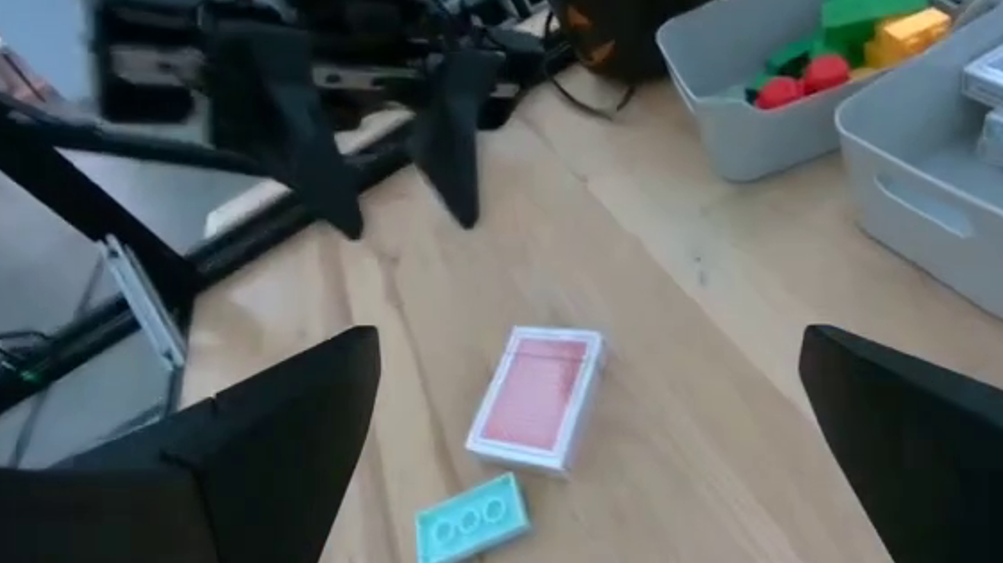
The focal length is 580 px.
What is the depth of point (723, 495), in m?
0.291
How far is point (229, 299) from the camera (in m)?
0.622
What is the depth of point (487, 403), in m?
0.367
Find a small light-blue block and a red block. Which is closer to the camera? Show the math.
Small light-blue block: at (478, 520), depth ≈ 32.1 cm
Red block: at (826, 74), depth ≈ 38.2 cm
Compare the depths: 32.1 < 38.2
Closer to the camera: small light-blue block
